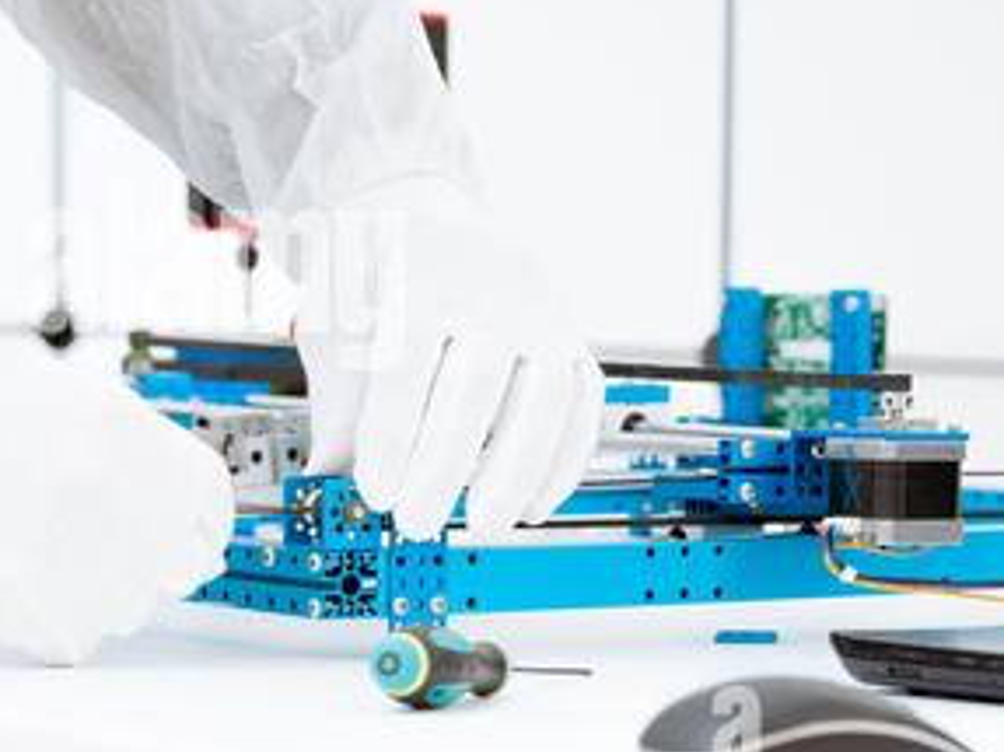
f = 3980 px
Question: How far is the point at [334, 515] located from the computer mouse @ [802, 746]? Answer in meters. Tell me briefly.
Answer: About 0.34 metres.

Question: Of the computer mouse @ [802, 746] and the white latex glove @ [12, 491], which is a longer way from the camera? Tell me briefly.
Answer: The white latex glove sits farther back.

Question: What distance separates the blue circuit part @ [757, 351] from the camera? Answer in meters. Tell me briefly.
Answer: The blue circuit part @ [757, 351] sits about 1.96 metres away.

